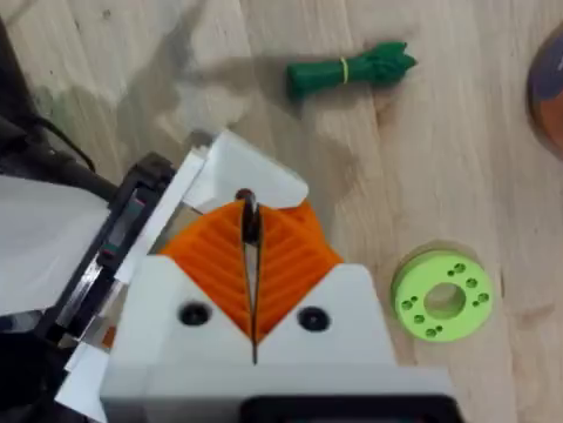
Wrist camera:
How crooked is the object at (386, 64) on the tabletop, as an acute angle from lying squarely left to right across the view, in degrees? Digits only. 11
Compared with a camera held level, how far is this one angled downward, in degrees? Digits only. 73
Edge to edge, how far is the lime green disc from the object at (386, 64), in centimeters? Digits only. 15.3
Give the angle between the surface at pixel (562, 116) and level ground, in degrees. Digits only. 82
